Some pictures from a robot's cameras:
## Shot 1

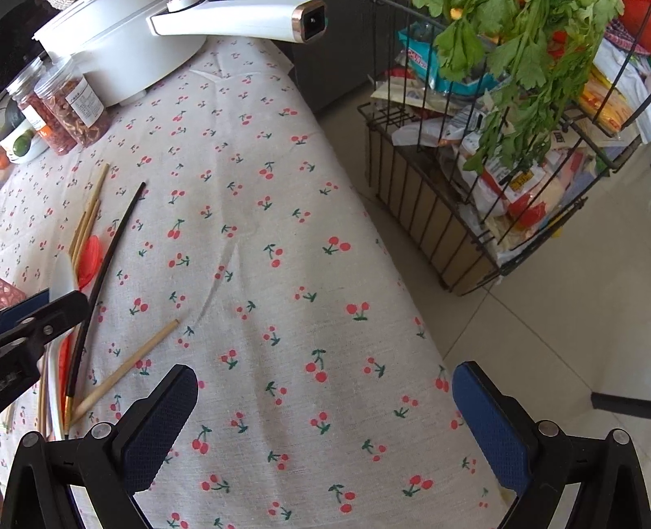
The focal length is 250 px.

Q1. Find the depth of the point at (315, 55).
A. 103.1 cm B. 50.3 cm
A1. B

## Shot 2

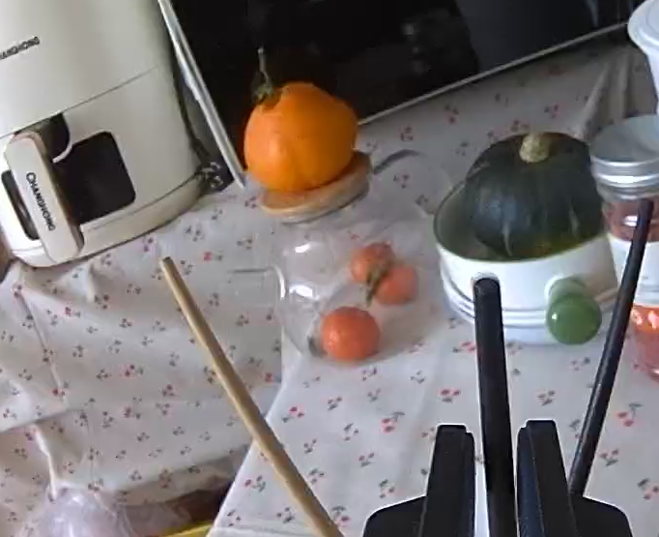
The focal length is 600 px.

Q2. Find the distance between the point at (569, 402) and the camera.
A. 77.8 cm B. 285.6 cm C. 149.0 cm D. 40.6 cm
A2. D

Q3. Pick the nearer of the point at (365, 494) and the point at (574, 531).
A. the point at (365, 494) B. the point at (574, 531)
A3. B

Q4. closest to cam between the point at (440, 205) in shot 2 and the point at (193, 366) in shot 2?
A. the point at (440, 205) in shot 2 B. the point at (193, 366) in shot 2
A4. A

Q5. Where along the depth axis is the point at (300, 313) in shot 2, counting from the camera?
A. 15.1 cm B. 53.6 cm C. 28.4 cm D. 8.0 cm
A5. B

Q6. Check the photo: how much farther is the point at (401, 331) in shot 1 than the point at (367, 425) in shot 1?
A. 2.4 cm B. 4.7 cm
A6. A

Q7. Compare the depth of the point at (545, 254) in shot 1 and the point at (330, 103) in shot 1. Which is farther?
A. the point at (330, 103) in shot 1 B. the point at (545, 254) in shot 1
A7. A

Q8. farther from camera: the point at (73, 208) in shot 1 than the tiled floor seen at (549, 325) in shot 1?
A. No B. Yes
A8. A

